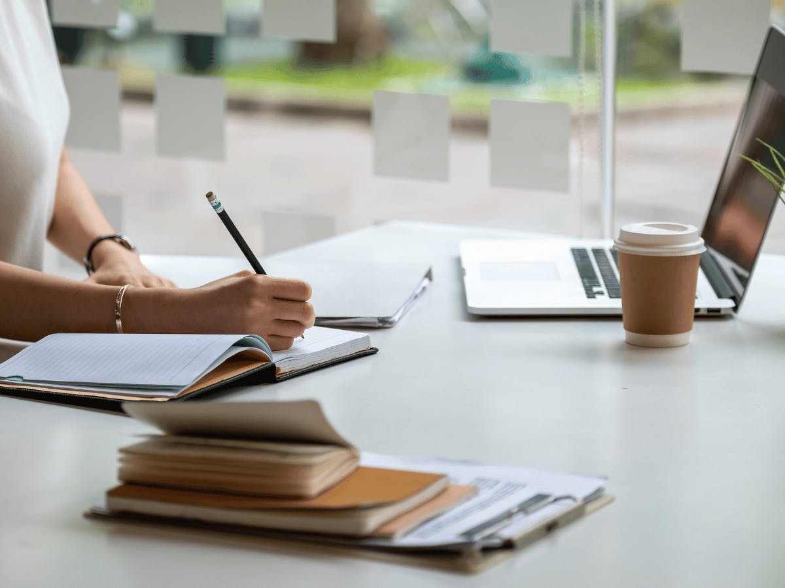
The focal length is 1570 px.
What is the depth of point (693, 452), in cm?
121.2
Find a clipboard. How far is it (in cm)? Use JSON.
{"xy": [347, 545], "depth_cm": 106.3}
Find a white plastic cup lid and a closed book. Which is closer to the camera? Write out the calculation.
White plastic cup lid: pixel (659, 239), depth ≈ 144.8 cm
Closed book: pixel (292, 514), depth ≈ 107.0 cm
Depths: 107.0 < 144.8
Closer to the camera: closed book
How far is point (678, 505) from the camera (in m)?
1.124
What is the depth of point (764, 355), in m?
1.458
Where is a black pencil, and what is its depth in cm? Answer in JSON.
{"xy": [236, 236], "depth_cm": 145.5}
